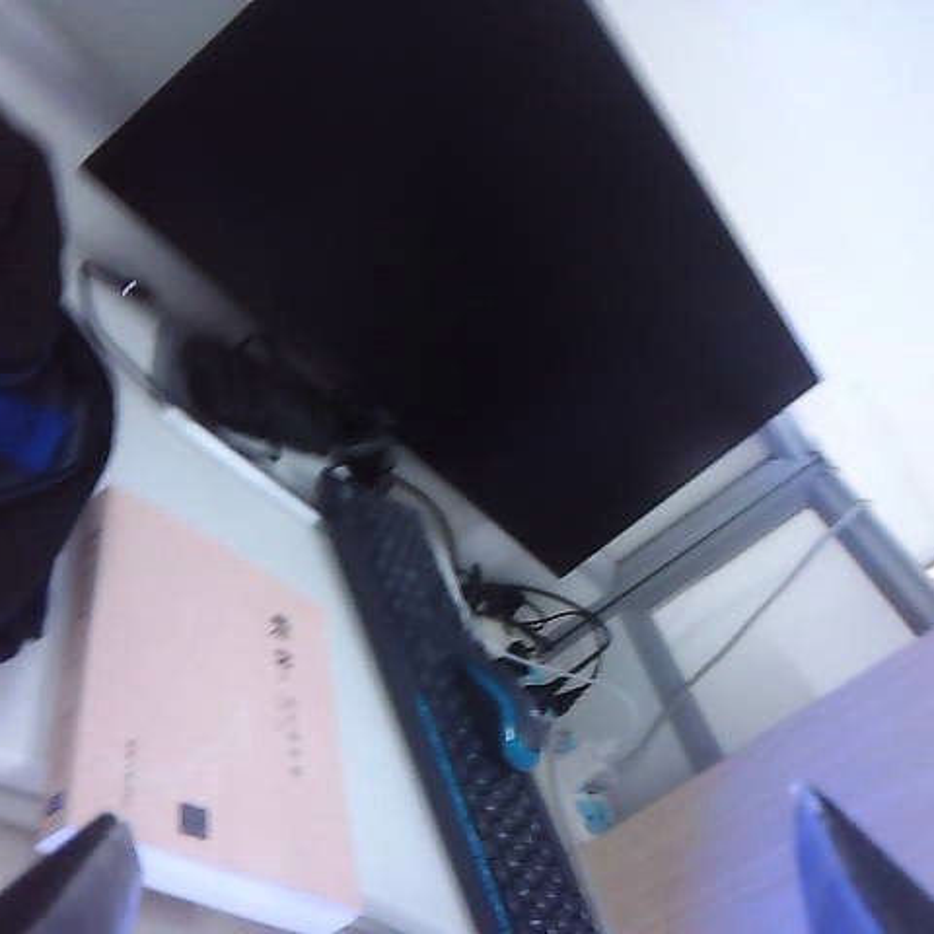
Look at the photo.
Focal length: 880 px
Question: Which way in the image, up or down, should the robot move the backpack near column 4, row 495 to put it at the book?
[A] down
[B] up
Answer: A

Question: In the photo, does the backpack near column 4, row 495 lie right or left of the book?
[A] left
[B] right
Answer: A

